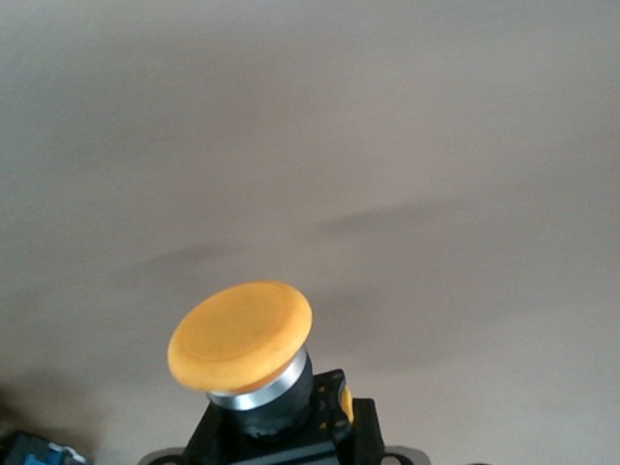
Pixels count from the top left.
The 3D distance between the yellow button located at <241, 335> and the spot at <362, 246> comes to 7.8 cm.
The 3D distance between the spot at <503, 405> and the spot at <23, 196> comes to 23.1 cm.
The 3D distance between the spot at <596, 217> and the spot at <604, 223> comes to 0.5 cm.
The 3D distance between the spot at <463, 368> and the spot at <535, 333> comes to 3.6 cm.
